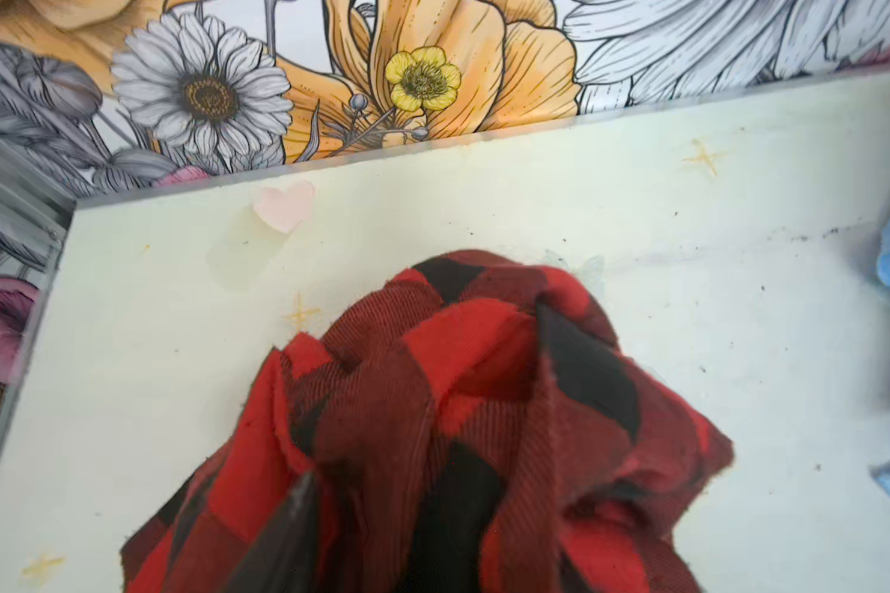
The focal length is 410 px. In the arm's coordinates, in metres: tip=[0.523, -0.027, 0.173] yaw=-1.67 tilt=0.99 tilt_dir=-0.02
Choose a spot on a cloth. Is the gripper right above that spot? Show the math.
Cloth: pixel (502, 467)
Going straight down, the gripper lands at: (436, 510)
Gap right in the image ≈ 0.021 m
Gap up in the image ≈ 0.004 m
Image right, in the arm's axes = (cos(yaw), sin(yaw)) = (cos(-1.67), sin(-1.67)) = (-0.099, -0.995)
Image up, in the arm's axes = (-sin(yaw), cos(yaw)) = (0.995, -0.099)
Move = gap right · image right + gap up · image up = 0.021 · (-0.099, -0.995) + 0.004 · (0.995, -0.099) = (0.002, -0.021) m
Goal = tip + move = (0.523, -0.027) + (0.002, -0.021) = (0.525, -0.048) m
Length of the move = √(0.002² + (-0.021)²) = 0.021 m
Lined up (within 0.02 m)? 0.021 ≥ 0.02, so no
